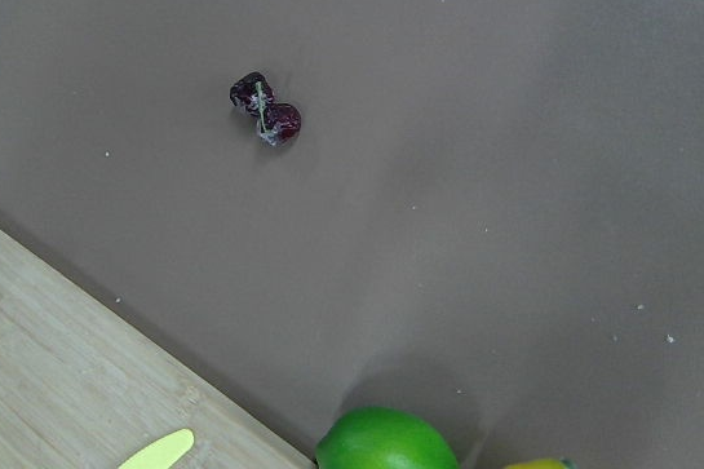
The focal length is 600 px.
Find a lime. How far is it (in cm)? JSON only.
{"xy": [372, 437], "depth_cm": 29.1}
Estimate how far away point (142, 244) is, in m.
0.399
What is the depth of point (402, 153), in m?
0.352
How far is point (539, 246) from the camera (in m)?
0.321
